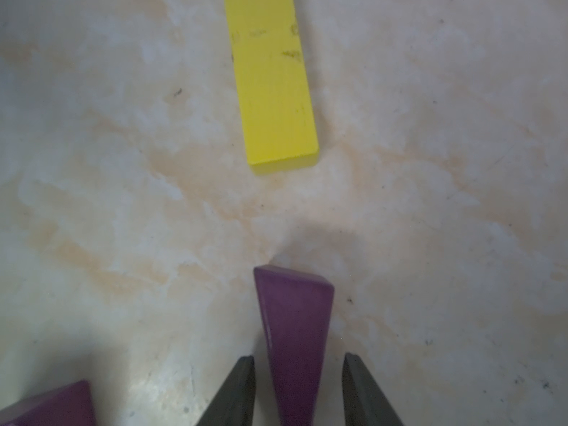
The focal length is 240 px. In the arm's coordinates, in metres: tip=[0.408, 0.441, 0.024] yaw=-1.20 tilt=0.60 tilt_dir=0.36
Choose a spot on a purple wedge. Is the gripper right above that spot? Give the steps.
Purple wedge: at (295, 322)
Spot straight below the gripper: (302, 361)
Gap right in the image: about -0.002 m
Gap up in the image: about 0.019 m
Image right, in the arm's axes = (cos(yaw), sin(yaw)) = (cos(-1.20), sin(-1.20)) = (0.362, -0.932)
Image up, in the arm's axes = (-sin(yaw), cos(yaw)) = (0.932, 0.362)
Move = gap right * image right + gap up * image up = -0.002 * (0.362, -0.932) + 0.019 * (0.932, 0.362) = (0.017, 0.009) m
New position = tip + move = (0.408, 0.441) + (0.017, 0.009) = (0.425, 0.450) m
Distance to move = sqrt(0.017^2 + 0.009^2) = 0.019 m
Lined up (within 0.02 m)? 0.019 < 0.02, so yes
